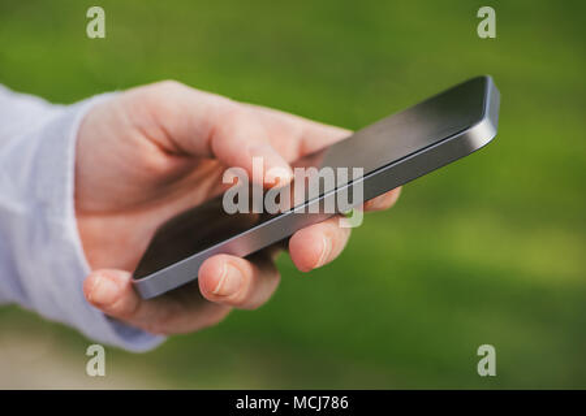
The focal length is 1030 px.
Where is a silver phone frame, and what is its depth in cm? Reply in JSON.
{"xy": [370, 190], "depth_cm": 28.5}
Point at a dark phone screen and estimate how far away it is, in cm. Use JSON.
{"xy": [337, 155], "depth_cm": 32.9}
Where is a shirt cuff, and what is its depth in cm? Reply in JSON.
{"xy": [63, 237], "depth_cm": 35.1}
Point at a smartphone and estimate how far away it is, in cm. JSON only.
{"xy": [360, 151], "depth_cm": 31.7}
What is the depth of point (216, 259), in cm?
30.0
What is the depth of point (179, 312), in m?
0.352
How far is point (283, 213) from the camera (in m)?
0.295
